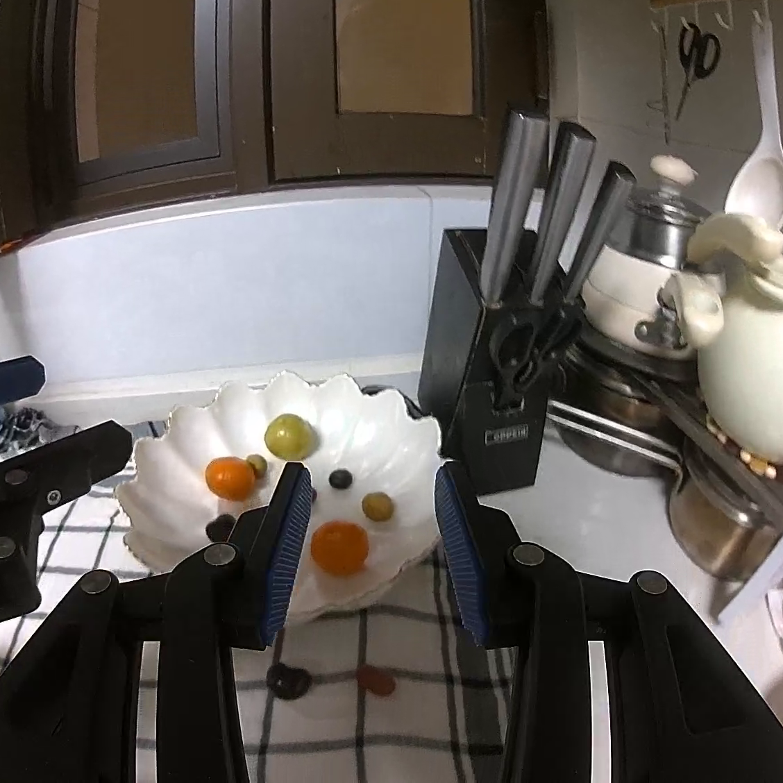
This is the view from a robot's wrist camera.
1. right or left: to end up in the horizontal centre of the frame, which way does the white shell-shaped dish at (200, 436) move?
Right.
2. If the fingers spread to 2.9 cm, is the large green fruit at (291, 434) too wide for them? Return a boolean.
True
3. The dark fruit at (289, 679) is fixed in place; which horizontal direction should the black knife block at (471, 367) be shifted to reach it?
Left.
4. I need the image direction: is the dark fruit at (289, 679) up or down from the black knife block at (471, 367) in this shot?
Down.
